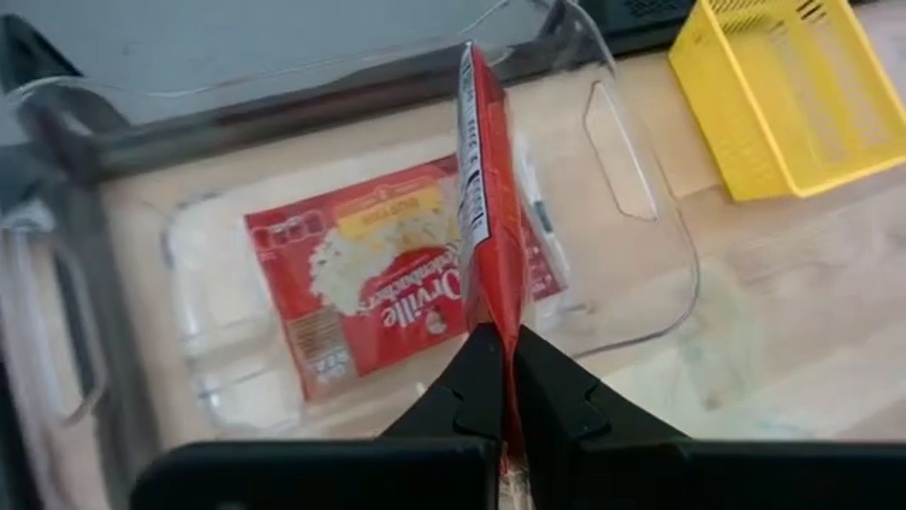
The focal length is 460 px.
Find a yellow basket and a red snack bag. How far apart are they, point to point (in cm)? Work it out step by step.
Yellow basket: pixel (784, 82), depth ≈ 35.6 cm
Red snack bag: pixel (491, 259), depth ≈ 10.6 cm
Offset in the image plane ≈ 28.6 cm
Depth offset = 35.6 − 10.6 = 25.0 cm
Total distance = √(offset in the image plane² + depth offset²) = √(28.6² + 25.0²) = 38.0 cm
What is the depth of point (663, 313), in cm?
30.5
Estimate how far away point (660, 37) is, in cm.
33.5
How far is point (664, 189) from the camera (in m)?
0.33
